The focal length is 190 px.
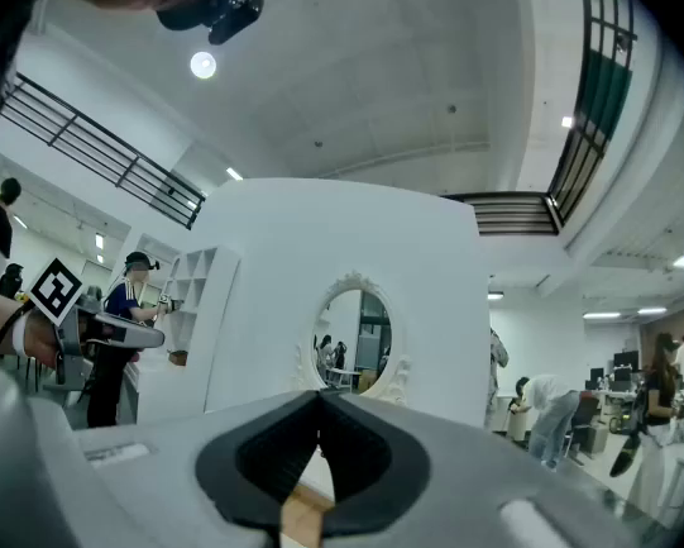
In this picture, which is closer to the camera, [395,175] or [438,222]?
[438,222]

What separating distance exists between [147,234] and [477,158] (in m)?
6.844

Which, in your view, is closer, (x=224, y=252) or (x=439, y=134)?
(x=224, y=252)

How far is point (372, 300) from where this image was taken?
3.382ft

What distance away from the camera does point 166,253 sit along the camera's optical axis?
2.621 meters

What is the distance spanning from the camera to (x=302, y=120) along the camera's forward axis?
4083 mm

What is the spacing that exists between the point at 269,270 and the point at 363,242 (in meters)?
0.769

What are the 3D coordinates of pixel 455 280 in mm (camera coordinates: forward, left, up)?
(898, -570, -23)

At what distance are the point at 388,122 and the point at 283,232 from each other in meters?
4.217

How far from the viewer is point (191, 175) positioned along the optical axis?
3857mm

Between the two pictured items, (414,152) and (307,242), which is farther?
(414,152)

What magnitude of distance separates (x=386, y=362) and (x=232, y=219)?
2.335 metres

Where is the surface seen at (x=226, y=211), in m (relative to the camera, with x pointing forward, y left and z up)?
(2.320, 1.560, 0.891)

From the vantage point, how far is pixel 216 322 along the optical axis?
1.408 metres

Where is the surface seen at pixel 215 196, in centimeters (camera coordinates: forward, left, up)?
(290.7, 221.9, 144.2)

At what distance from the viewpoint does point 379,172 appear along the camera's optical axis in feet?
16.661

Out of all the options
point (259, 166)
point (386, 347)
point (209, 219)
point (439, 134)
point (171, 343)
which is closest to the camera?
point (386, 347)

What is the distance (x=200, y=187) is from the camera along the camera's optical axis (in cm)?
417.0

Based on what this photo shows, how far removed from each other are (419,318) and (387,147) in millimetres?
5016

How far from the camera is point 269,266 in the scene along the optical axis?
4.817 feet

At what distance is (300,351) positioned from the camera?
1.023m

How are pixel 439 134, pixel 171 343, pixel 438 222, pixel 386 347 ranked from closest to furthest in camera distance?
1. pixel 386 347
2. pixel 438 222
3. pixel 171 343
4. pixel 439 134

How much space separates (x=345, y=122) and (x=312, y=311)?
191.80 inches
